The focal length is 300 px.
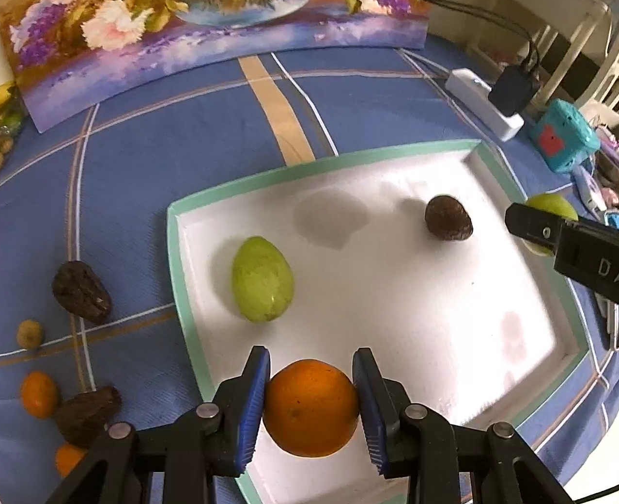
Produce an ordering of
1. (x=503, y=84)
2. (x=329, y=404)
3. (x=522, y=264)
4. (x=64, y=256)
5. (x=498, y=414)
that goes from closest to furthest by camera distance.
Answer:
(x=329, y=404), (x=498, y=414), (x=64, y=256), (x=522, y=264), (x=503, y=84)

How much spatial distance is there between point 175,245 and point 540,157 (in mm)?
448

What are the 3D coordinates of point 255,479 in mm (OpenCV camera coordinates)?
(-34, 140, 142)

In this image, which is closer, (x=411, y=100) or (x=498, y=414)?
(x=498, y=414)

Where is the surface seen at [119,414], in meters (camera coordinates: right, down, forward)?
(-0.132, 0.109, 0.151)

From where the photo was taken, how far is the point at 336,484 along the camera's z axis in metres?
0.15

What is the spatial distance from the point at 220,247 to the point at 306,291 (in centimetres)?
7.0

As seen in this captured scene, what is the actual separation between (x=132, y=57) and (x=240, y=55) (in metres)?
0.14

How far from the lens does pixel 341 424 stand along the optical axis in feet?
0.28

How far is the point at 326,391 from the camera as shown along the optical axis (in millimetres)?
90

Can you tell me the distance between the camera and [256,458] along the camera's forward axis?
0.495 ft

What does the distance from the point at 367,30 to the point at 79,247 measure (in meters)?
0.45

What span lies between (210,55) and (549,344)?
49.3 cm

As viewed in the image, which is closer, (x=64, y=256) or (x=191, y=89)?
(x=64, y=256)

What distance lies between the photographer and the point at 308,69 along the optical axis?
31.7 cm

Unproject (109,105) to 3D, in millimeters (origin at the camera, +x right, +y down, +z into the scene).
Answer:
(-247, -188, 276)

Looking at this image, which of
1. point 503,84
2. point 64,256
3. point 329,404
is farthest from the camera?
point 503,84

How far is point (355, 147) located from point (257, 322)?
0.589ft

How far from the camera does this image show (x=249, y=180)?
0.20 metres

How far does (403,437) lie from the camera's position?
0.06 m

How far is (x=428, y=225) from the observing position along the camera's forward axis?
0.22 metres

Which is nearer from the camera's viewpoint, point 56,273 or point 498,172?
point 56,273

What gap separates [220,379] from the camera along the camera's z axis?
171mm
